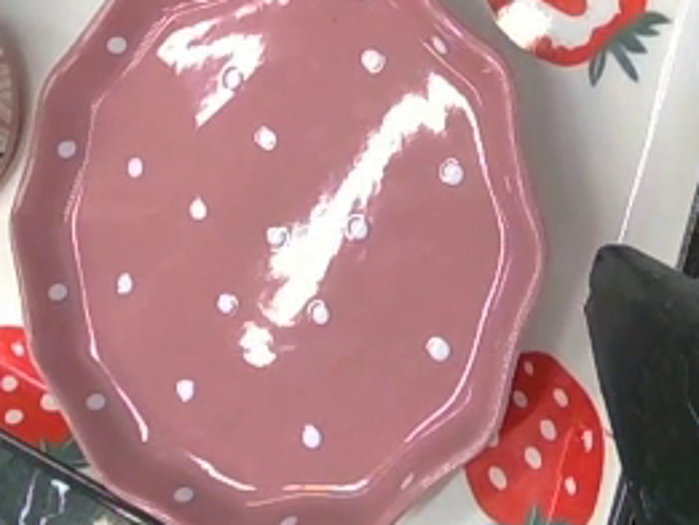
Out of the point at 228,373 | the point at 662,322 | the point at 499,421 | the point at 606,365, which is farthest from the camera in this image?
the point at 228,373

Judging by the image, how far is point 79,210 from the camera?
1.237 ft

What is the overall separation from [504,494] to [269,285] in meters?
0.10

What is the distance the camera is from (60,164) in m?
0.37

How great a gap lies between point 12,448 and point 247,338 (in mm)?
115

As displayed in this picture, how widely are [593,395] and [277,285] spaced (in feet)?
0.34

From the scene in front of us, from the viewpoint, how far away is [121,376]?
0.37 m

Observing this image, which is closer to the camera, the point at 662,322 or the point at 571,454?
the point at 662,322

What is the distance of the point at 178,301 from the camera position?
35.8cm

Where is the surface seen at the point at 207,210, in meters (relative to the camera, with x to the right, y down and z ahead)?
(-0.048, -0.018, 0.351)

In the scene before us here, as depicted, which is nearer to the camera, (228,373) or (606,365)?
(606,365)

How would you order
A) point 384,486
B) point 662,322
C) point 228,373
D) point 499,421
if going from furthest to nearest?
point 228,373 > point 384,486 > point 499,421 > point 662,322

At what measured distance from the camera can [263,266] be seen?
1.118ft

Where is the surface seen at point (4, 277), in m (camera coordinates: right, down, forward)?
(-0.136, 0.006, 0.408)

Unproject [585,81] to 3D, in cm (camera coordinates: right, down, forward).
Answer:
(6.7, -5.2, 29.9)

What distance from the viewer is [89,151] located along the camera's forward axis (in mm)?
374

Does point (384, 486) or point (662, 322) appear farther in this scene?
point (384, 486)

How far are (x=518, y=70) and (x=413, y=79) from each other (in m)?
0.03

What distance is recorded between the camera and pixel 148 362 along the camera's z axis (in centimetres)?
36.4

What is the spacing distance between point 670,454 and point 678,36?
0.19 metres

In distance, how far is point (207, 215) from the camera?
351mm

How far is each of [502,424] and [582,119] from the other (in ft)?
0.30

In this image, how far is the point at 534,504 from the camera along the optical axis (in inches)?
12.25
